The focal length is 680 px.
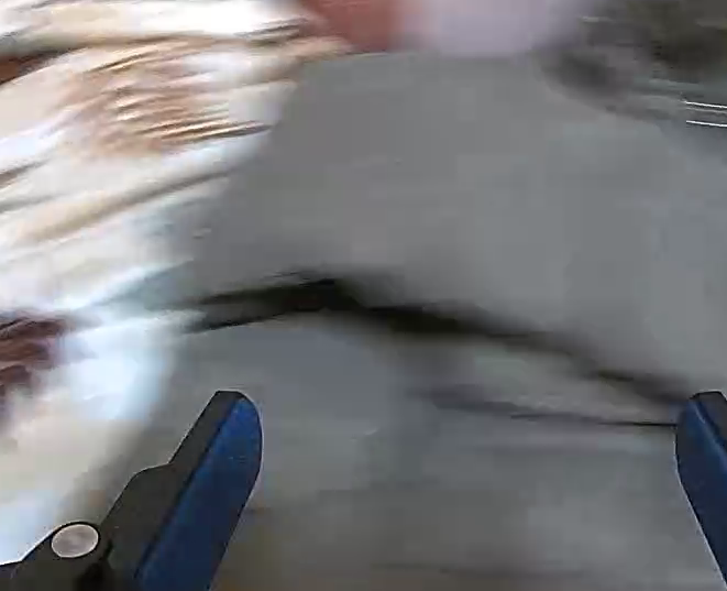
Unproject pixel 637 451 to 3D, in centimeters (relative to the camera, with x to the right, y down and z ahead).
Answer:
(9.7, 5.9, 22.7)

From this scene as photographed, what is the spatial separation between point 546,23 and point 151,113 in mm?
302

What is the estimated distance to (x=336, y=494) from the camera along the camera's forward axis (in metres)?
0.222

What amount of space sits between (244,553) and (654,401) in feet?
0.496

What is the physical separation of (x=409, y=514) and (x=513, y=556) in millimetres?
37

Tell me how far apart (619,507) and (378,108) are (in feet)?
0.685

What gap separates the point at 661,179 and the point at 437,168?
96 mm

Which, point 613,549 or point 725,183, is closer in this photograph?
point 613,549

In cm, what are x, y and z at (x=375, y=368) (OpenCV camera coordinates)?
(0.4, 2.8, 25.8)

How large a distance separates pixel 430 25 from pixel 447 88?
21.0 centimetres

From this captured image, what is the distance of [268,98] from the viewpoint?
0.471 meters

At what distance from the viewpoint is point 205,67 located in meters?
0.481

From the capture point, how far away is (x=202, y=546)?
0.298 ft

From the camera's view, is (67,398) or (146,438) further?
(67,398)

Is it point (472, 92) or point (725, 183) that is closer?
point (725, 183)

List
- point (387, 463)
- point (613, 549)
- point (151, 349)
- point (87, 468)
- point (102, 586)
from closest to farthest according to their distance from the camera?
point (102, 586) < point (613, 549) < point (387, 463) < point (87, 468) < point (151, 349)

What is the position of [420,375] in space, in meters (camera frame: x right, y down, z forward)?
(0.021, 0.030, 0.254)

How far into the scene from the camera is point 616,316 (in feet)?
0.745

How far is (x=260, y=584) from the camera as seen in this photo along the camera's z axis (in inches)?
7.89

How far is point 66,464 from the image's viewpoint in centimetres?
26.1

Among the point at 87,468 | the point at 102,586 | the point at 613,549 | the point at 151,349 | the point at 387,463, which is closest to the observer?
the point at 102,586

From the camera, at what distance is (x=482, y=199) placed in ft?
0.860

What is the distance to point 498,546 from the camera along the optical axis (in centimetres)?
20.6
